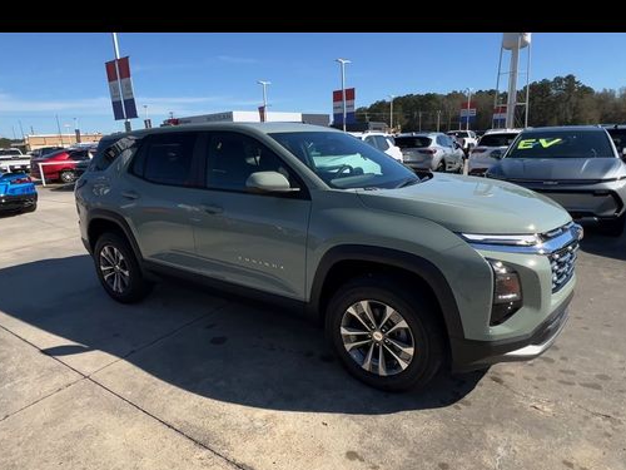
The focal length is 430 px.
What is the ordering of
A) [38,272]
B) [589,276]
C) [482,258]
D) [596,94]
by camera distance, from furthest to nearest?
[596,94], [38,272], [589,276], [482,258]

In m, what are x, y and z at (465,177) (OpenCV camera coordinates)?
(1.26, -0.47, 3.60)

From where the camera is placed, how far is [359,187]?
3.00 m

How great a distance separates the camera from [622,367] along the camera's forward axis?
2.99 meters

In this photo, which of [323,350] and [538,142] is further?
[538,142]

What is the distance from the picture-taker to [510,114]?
30.9 meters

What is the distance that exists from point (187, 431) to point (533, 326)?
206cm

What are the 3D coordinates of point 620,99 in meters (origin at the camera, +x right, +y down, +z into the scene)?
(42.48, -18.64, 60.15)

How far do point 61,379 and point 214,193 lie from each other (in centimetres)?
174

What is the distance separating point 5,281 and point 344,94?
2727cm

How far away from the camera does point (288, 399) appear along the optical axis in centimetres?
276

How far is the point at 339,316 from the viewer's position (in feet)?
9.23

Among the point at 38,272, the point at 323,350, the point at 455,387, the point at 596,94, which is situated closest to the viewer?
the point at 455,387

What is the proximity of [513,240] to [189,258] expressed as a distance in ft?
8.33

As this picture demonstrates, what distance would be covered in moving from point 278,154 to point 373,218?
925mm

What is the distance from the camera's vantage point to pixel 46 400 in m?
2.87

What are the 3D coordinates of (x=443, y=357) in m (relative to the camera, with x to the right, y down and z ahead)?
(0.79, 0.74, 2.57)

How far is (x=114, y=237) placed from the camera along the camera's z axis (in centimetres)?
440

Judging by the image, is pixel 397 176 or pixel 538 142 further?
pixel 538 142

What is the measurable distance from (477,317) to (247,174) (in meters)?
1.95

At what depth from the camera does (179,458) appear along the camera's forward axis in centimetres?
226

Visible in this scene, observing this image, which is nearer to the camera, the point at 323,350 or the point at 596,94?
the point at 323,350

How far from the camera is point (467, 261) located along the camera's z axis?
7.54 ft
